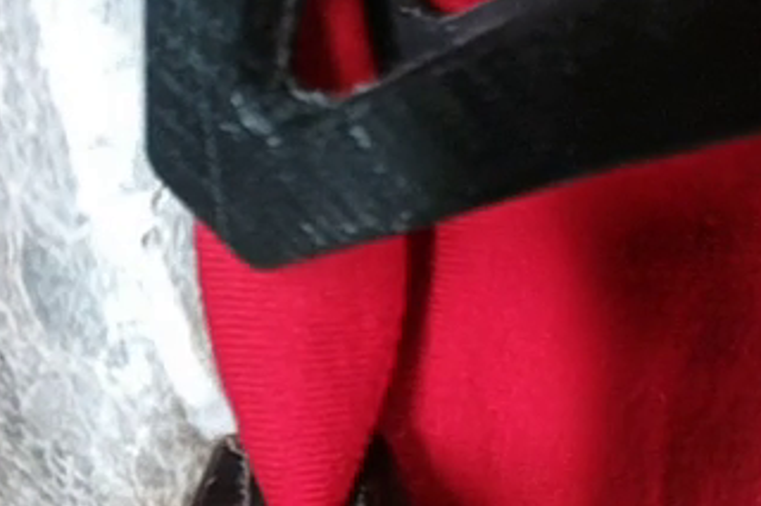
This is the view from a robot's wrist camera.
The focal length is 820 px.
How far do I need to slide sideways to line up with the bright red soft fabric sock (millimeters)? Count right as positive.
51
